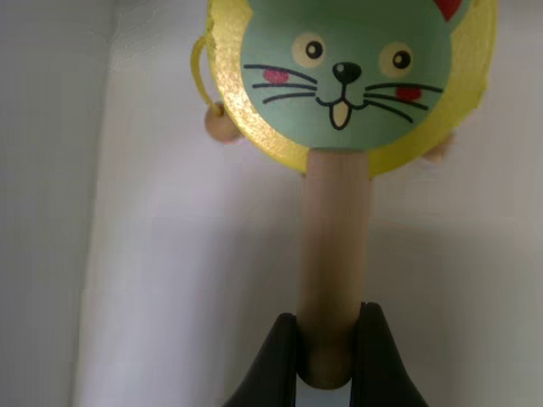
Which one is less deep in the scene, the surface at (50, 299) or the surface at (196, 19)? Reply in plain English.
Between the surface at (50, 299) and the surface at (196, 19), the one that comes first in depth is the surface at (50, 299).
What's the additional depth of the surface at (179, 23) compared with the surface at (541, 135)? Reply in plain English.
The surface at (179, 23) is more remote from the camera than the surface at (541, 135) by 0.032m.
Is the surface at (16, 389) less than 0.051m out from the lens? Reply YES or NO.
NO
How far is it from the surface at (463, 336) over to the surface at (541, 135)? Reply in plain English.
Going straight from the surface at (463, 336) to the surface at (541, 135) covers 0.064m.
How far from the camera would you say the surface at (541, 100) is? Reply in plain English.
The range from the camera to the surface at (541, 100) is 0.107m.
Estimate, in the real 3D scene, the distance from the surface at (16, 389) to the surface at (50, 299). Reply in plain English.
The surface at (50, 299) lies at a distance from the surface at (16, 389) of about 0.025m.
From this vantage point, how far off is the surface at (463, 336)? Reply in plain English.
In camera coordinates, the surface at (463, 336) has a depth of 0.102m.
